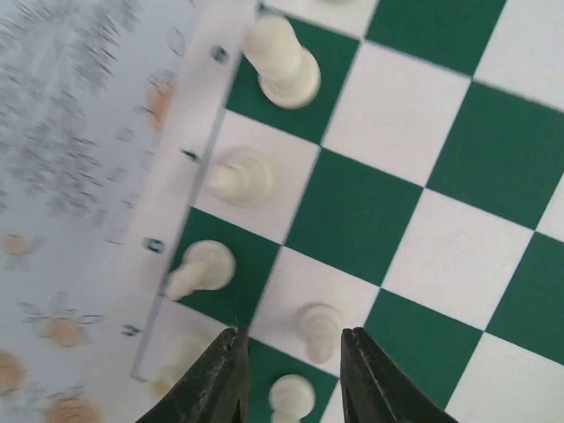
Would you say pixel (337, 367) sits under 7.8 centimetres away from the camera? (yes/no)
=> No
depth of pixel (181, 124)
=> The depth is 13.9 centimetres.
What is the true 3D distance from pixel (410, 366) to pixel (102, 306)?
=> They're about 12.1 centimetres apart.
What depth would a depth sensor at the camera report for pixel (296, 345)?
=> Somewhere near 14.0 centimetres.
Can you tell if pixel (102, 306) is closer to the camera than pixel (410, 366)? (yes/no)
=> No
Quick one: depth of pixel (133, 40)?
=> It's 14.0 centimetres away.
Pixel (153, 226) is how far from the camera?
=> That's 14.5 centimetres.
